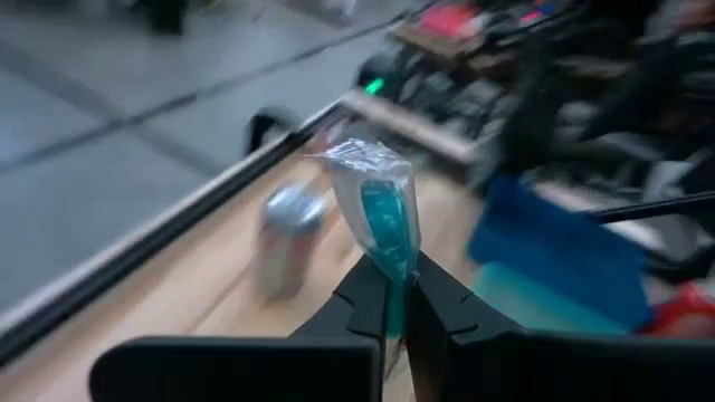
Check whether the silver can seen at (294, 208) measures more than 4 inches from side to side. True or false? false
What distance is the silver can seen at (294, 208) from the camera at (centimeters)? around 35.3 centimeters
